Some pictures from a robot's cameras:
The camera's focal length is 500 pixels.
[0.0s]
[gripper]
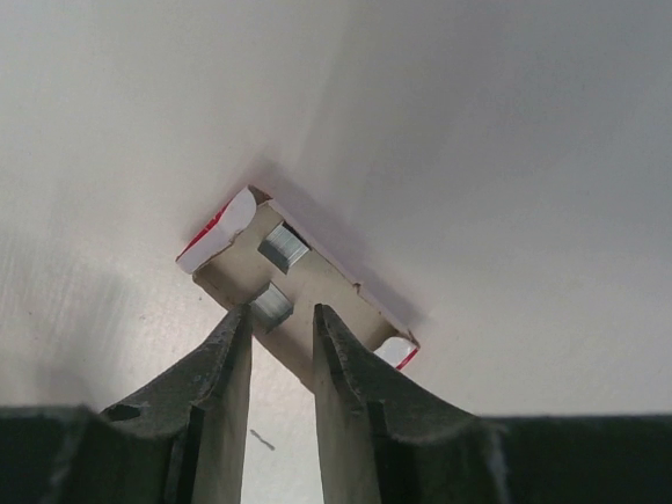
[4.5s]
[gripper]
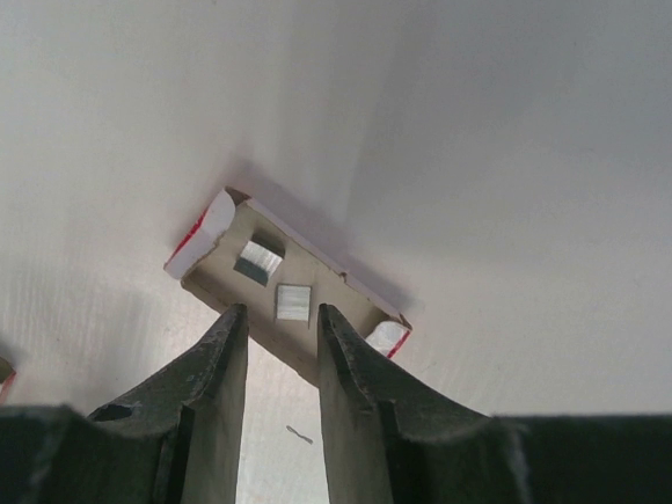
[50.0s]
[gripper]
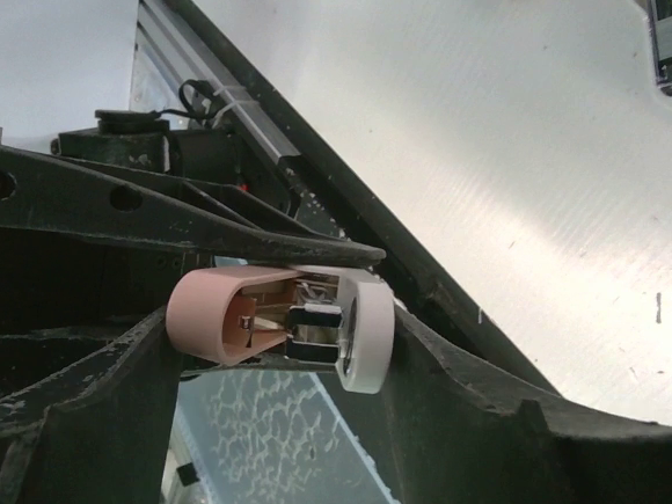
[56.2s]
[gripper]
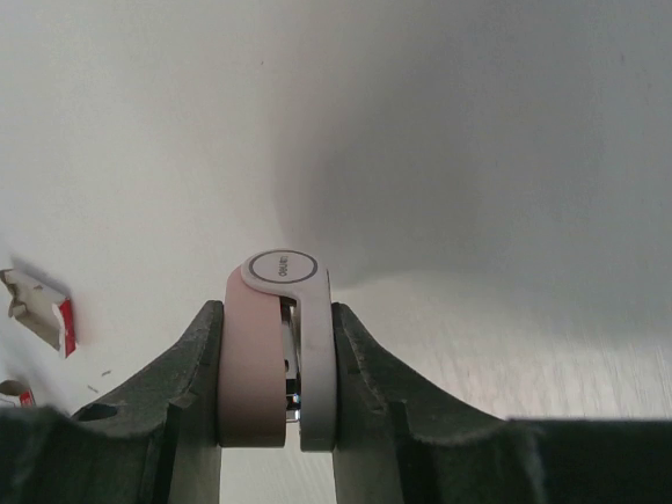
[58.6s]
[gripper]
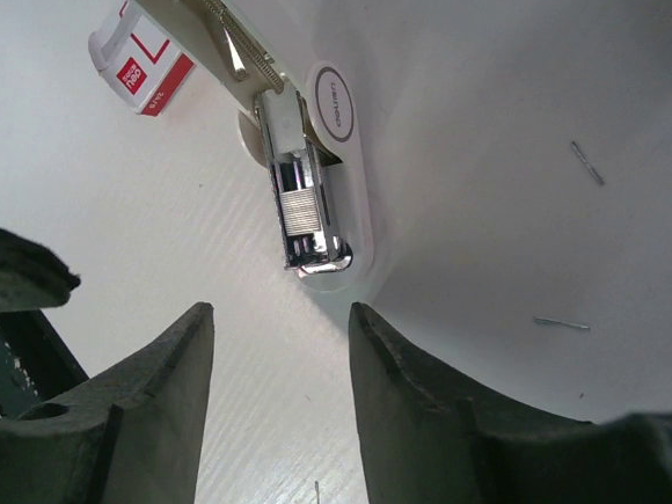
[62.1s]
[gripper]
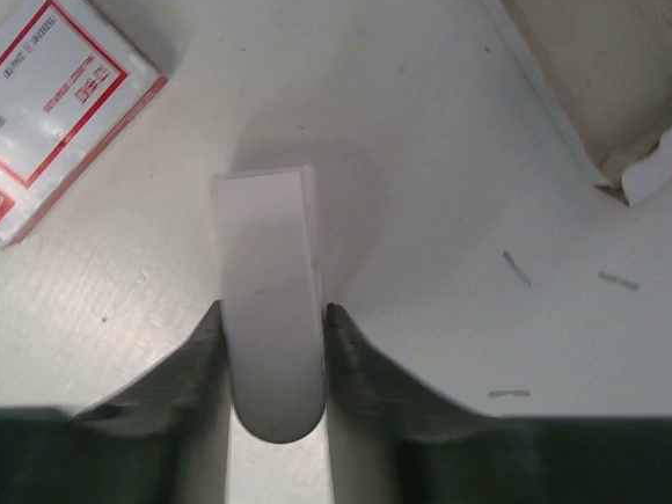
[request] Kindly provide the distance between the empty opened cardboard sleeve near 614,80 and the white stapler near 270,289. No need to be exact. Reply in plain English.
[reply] I get 0.11 metres.
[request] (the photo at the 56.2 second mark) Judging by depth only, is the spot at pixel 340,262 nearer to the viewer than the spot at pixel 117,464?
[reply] no
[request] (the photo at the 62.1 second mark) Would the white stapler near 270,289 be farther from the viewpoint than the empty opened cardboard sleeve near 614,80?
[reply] no
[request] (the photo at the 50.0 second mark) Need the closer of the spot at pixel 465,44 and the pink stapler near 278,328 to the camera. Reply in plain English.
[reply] Going with the pink stapler near 278,328.
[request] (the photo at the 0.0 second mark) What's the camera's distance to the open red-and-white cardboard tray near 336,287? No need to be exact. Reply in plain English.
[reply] Estimated at 0.17 metres.
